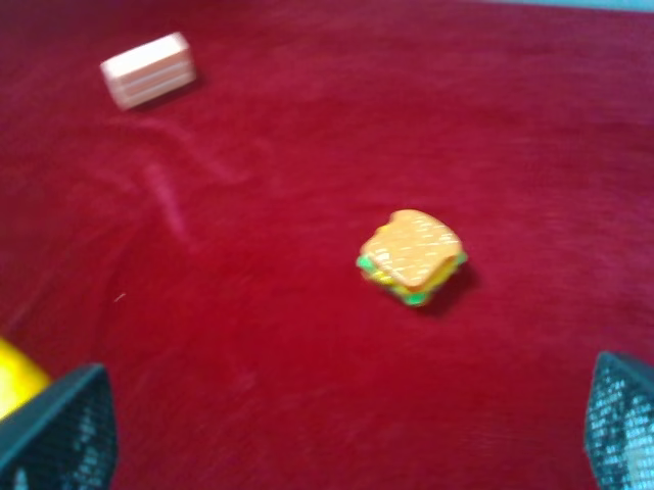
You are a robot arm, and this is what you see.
Looking at the toy sandwich at pixel (412, 254), how wide is it? Measure in meters. around 0.055 m
